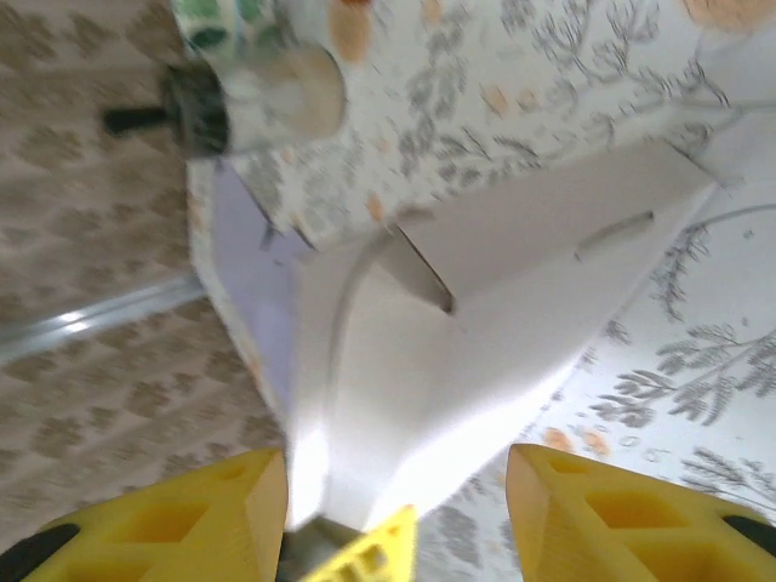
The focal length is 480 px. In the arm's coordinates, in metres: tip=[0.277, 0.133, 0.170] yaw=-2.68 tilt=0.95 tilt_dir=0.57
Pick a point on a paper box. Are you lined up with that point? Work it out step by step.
Paper box: pixel (416, 340)
Going straight down, the gripper lands at: (738, 257)
Error right in the image ≈ -0.026 m
Error up in the image ≈ 0.005 m (measured in the arm's xy plane; from this camera angle, the point appears below the landing spot)
Image right, in the arm's axes = (cos(yaw), sin(yaw)) = (cos(-2.68), sin(-2.68)) = (-0.895, -0.445)
Image up, in the arm's axes = (-sin(yaw), cos(yaw)) = (0.445, -0.895)
Move = error right × image right + error up × image up = -0.026 × (-0.895, -0.445) + 0.005 × (0.445, -0.895) = (0.025, 0.007) m
Target = tip + move = (0.277, 0.133) + (0.025, 0.007) = (0.302, 0.140) m
Length of the move = √(0.025² + 0.007²) = 0.026 m
Lined up (within 0.02 m)? 0.026 ≥ 0.02, so no
